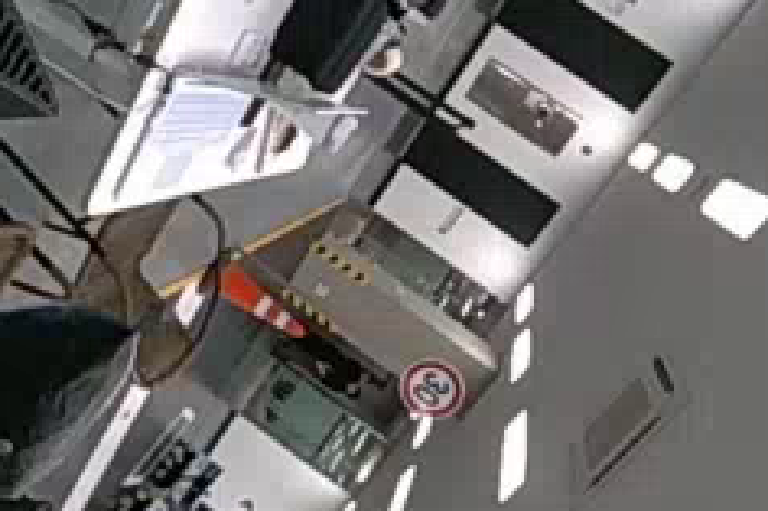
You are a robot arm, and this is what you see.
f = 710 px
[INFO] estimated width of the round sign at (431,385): 45.7 centimetres.
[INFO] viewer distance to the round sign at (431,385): 527.5 centimetres.
